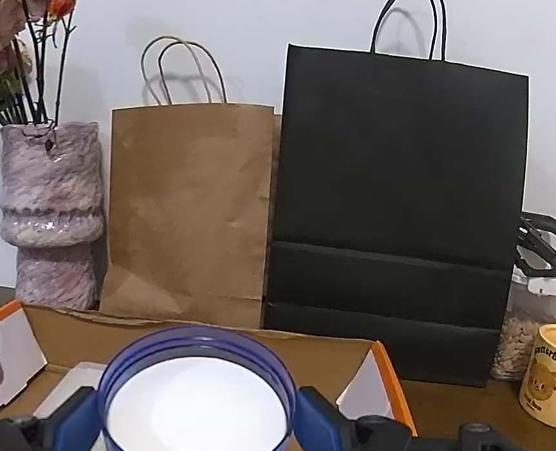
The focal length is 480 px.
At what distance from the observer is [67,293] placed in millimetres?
549

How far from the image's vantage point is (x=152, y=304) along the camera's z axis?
1.806ft

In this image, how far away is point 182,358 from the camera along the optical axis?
6.31 inches

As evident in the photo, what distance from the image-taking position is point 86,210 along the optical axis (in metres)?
0.540

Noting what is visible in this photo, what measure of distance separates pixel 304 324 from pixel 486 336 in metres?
0.199

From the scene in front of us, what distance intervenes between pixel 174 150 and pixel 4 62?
22.1 cm

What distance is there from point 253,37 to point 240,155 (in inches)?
6.34

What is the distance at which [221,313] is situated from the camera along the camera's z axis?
53.5cm

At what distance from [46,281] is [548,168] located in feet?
2.133

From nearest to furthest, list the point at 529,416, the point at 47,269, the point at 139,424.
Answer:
the point at 139,424 → the point at 529,416 → the point at 47,269

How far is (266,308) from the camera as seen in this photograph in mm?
497

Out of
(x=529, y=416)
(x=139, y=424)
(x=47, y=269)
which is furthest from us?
(x=47, y=269)

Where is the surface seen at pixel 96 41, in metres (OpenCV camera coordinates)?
(-0.236, -0.260, 0.590)

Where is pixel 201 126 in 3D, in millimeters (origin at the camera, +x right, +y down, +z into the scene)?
(-85, -114, 536)

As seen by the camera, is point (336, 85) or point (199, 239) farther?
point (199, 239)

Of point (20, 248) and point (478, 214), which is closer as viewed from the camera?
point (478, 214)

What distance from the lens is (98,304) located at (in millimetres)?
604

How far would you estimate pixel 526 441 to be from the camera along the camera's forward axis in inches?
14.43

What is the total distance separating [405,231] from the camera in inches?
18.43

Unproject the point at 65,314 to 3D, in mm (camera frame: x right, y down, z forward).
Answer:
(-193, 79, 401)

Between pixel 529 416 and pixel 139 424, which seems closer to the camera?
pixel 139 424

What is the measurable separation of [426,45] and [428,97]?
0.139 m

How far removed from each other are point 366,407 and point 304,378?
0.077 m
